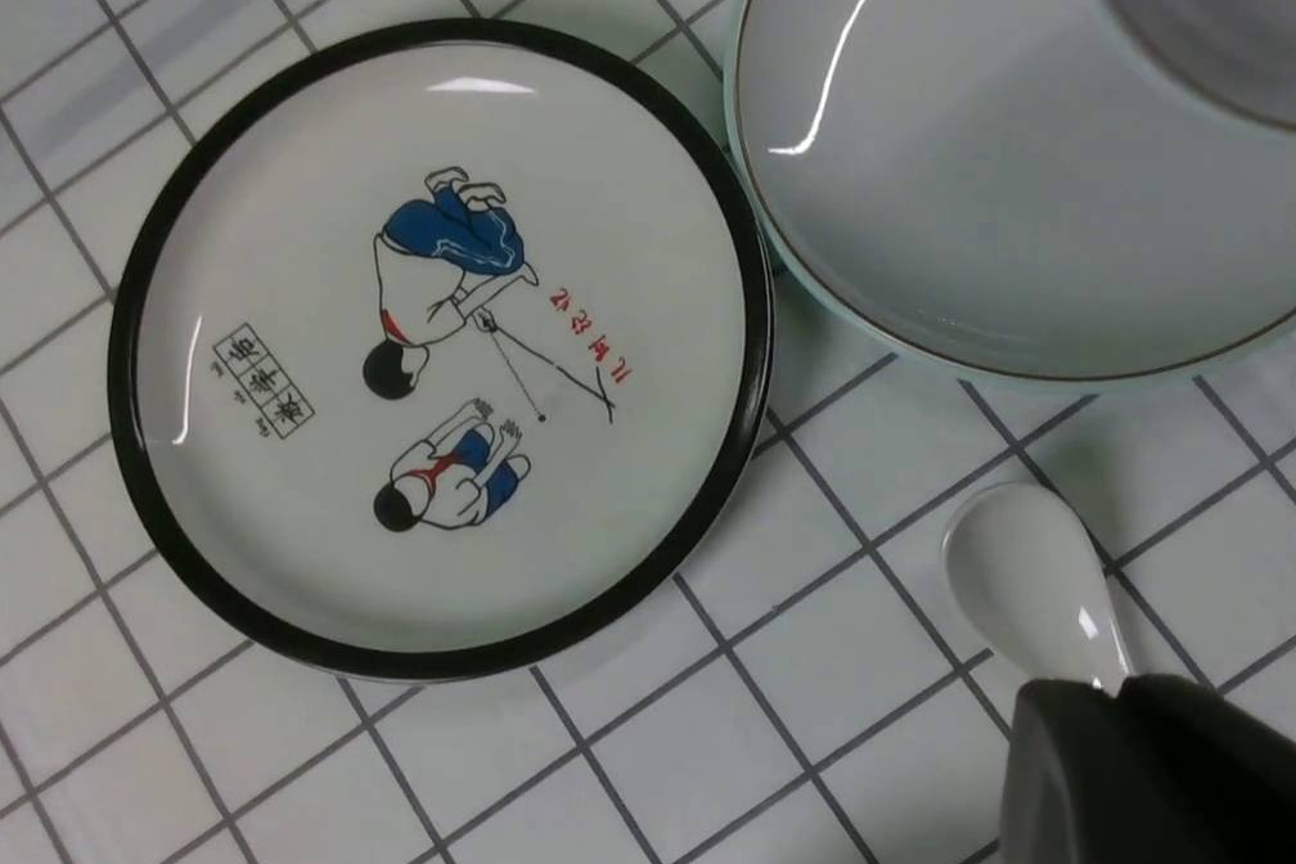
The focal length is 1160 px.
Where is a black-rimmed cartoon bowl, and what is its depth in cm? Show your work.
Position in the image: (445, 325)
Edge pixels: (111, 351), (770, 351)
Apparent size = 770 - 111 = 659 px
Real size ~ 18.6 cm
Distance = focal length * real size / apparent size = 1160 * 18.6 / 659 = 32.7 cm
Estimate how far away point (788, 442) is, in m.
0.319
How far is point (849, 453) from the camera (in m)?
0.316
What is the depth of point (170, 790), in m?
0.329
